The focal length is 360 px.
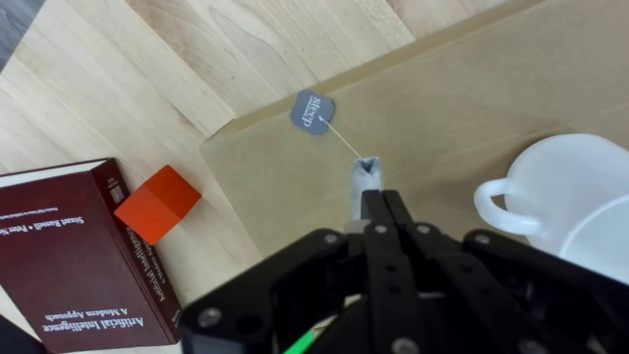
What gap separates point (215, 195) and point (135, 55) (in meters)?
0.16

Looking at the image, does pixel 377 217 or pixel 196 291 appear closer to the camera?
pixel 377 217

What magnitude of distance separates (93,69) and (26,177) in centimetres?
14.4

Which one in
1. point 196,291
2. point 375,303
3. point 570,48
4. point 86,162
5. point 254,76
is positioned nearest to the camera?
point 375,303

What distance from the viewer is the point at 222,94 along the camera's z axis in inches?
13.75

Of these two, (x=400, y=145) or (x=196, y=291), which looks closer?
(x=400, y=145)

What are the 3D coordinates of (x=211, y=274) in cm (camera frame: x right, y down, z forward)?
(-12.9, 11.9, 44.3)

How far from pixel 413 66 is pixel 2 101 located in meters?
0.42

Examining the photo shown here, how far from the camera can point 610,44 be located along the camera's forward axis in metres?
0.22

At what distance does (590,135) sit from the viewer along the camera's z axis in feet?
0.76

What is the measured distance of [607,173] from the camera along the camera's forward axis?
0.606 ft

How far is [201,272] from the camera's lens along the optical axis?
44.4 centimetres

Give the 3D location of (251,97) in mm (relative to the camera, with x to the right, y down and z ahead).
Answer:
(-63, -78, 347)

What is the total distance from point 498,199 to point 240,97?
24.2 cm

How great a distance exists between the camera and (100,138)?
0.39m

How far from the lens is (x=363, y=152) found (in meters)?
0.27

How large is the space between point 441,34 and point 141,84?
28.0 centimetres

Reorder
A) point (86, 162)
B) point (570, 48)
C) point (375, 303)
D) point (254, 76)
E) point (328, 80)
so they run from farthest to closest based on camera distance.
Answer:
point (86, 162)
point (254, 76)
point (328, 80)
point (570, 48)
point (375, 303)

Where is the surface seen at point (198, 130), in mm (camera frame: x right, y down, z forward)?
(-120, -49, 368)

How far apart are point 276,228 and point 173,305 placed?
24.1 centimetres

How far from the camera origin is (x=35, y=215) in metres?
0.39

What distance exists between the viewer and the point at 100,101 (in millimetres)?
367

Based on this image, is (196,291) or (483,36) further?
(196,291)
